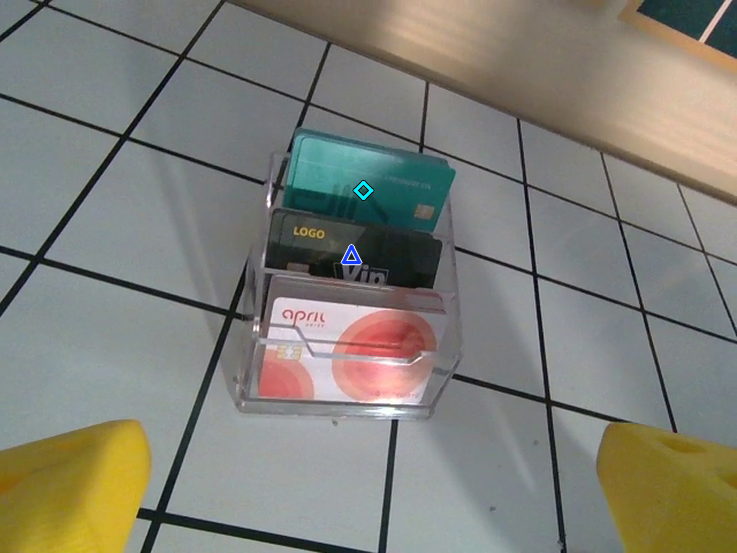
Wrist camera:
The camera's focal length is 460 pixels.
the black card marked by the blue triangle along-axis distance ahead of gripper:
145 mm
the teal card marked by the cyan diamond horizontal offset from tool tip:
Left 4 mm
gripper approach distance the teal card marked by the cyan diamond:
173 mm
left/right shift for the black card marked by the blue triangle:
Left 10 mm
